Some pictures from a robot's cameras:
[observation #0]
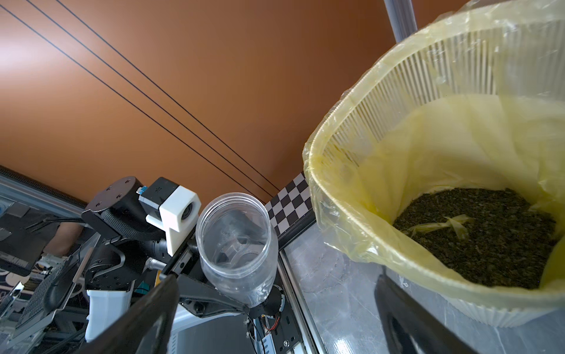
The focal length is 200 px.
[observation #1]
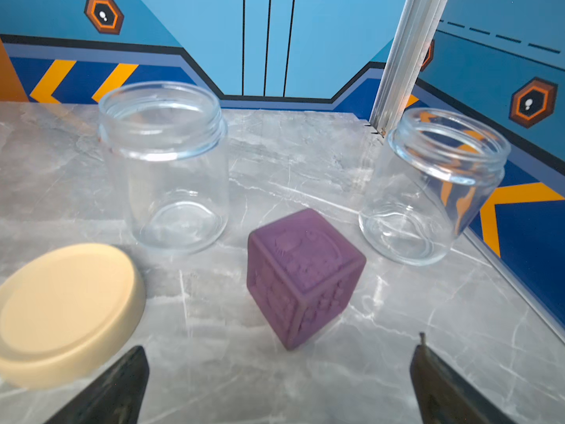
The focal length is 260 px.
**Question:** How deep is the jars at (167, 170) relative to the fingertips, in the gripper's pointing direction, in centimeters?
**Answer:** 9.7 cm

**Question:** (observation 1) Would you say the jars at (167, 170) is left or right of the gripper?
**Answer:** left

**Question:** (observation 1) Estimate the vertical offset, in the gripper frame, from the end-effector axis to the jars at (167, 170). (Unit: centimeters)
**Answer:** 3.3 cm up

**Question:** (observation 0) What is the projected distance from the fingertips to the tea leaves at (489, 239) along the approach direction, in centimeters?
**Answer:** 17.1 cm

